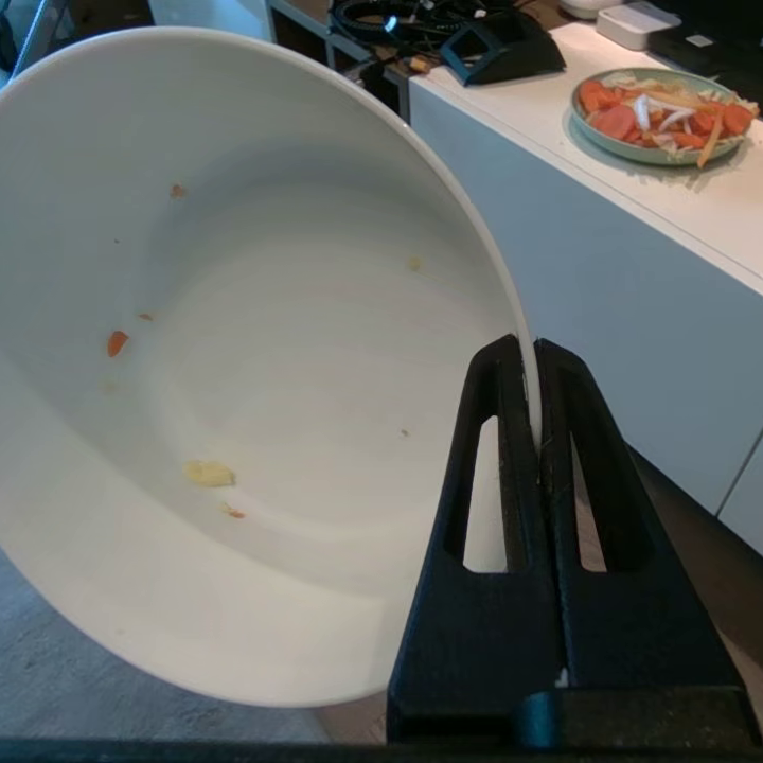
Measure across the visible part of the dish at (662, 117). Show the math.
Real span ≈ 18.7 cm
Edge pixels: (572, 102), (746, 131)
Span in pixels = sqrt((746 - 572)^2 + (131 - 102)^2) = 176 px
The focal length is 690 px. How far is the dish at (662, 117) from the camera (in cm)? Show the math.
Depth = focal length * real span / span in pixels = 690 * 18.7 / 176 = 73.3 cm
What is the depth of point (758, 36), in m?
0.878
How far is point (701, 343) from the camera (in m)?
0.670
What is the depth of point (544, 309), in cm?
86.0
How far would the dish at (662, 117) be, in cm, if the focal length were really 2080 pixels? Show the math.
Depth = focal length * real span / span in pixels = 2080 * 18.7 / 176 = 221.0 cm
